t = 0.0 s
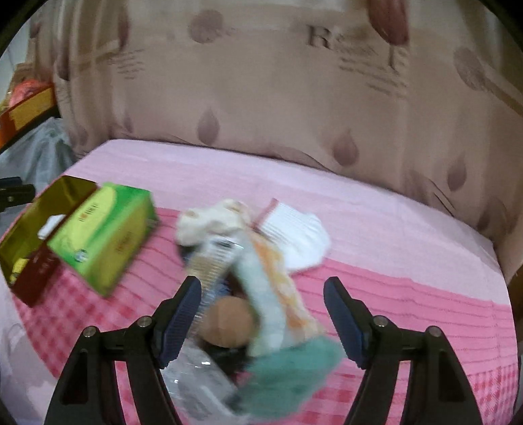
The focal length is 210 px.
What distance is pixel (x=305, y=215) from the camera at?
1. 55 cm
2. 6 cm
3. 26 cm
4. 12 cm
3

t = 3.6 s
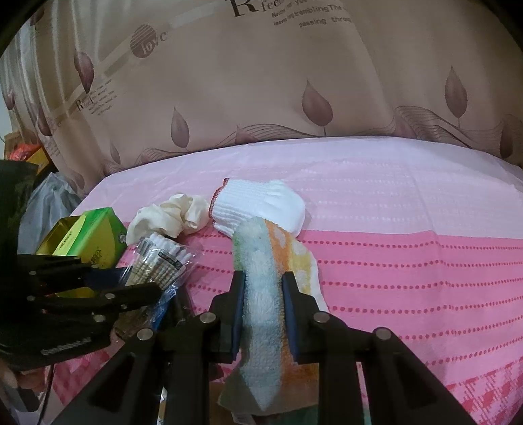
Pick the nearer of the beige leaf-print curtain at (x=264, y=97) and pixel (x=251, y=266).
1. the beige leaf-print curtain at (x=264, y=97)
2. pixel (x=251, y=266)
2

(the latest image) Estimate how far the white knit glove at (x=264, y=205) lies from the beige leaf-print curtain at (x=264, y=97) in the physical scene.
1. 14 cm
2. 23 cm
2

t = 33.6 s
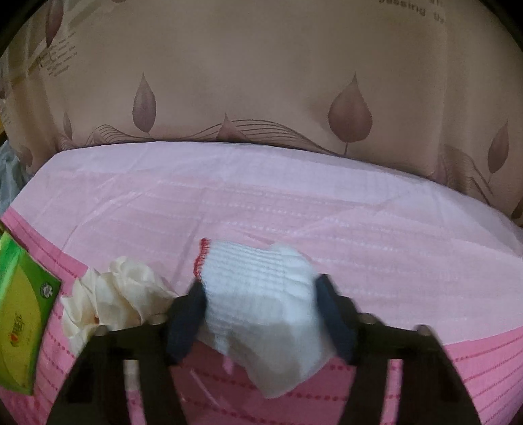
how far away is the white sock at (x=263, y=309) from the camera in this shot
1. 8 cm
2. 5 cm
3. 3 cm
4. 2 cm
1

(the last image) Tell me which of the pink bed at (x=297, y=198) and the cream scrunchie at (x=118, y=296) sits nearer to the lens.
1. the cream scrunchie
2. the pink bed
1

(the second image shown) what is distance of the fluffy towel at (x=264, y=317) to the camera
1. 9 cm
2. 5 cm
1

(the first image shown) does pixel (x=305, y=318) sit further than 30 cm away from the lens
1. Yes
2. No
2

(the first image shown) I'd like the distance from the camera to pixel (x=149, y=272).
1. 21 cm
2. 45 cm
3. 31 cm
1

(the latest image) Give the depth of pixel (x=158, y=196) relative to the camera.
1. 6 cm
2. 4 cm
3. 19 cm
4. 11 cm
3

